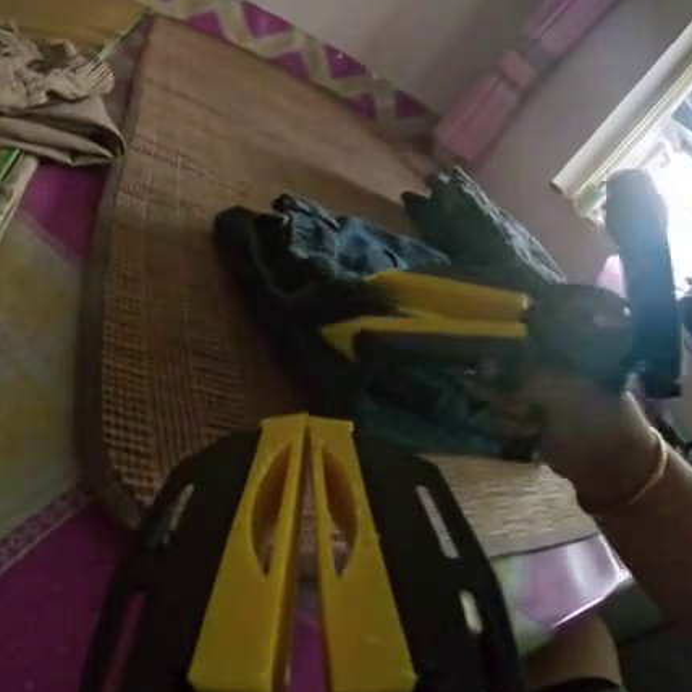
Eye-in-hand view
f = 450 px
Is the surface at (537, 548) nearer than 0.25 m to the camera or not? Return JSON.
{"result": false}
Assess if the surface at (143, 232) is at a larger distance from the camera than the surface at (223, 47). Return JSON.
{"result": false}
The surface at (96, 379) closer than 0.22 m to the lens? Return JSON.
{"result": false}
Estimate the distance from the camera to the surface at (39, 521). Measure in metres. Return JSON.
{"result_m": 0.205}
What's the depth of the surface at (537, 46) in this frame? Measure in metres. Return JSON.
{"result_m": 1.866}
